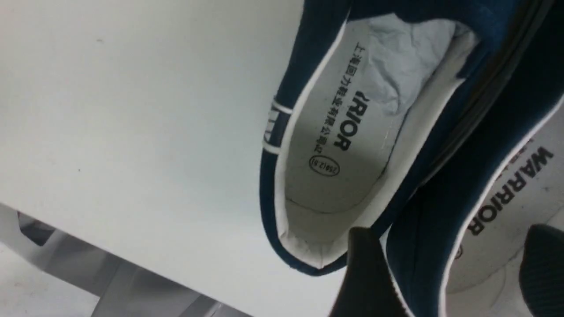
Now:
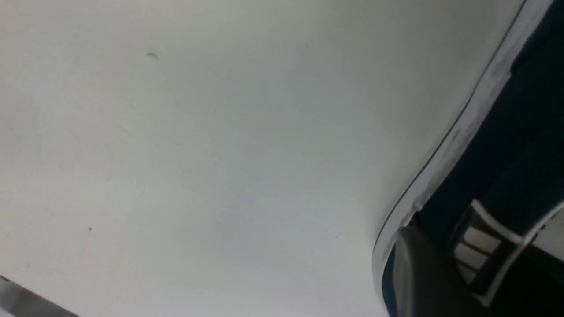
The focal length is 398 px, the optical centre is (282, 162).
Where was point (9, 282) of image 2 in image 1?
[36, 219]
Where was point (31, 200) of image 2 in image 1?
[44, 154]
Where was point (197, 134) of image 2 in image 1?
[144, 94]
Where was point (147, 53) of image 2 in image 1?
[103, 42]
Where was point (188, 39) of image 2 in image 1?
[127, 29]
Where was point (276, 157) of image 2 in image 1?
[199, 104]
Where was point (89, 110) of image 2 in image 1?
[72, 85]
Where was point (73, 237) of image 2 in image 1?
[75, 179]
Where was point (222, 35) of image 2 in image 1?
[148, 23]
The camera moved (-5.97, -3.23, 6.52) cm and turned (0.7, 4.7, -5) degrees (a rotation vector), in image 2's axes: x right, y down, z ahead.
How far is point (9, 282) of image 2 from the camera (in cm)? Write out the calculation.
Same point in image 1: (36, 219)
Lens distortion: small
With the camera's turn undone = (36, 219) rotated by (-0.7, -4.7, 5) degrees = (-17, 203)
Shift in y = 203 - 282 = -79 px
Pixels from centre = 203 - 162 = 41 px
Depth = (focal length * move down - pixels from centre * move ahead) / shift = (398 * (-3.23) - 41 * 6.52) / (-79) = (-1285.54 - 267.32) / (-79) = -1552.86 / (-79) = 19.7 cm
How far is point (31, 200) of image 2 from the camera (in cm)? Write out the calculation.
Same point in image 1: (44, 154)
Lens distortion: small
With the camera's turn undone = (44, 154) rotated by (-0.7, -4.7, 5) degrees = (-1, 135)
Shift in y = 135 - 200 = -65 px
Pixels from centre = 135 - 162 = -27 px
Depth = (focal length * move down - pixels from centre * move ahead) / shift = (398 * (-3.23) - (-27) * 6.52) / (-65) = (-1285.54 - (-176.04)) / (-65) = -1109.5 / (-65) = 17.1 cm
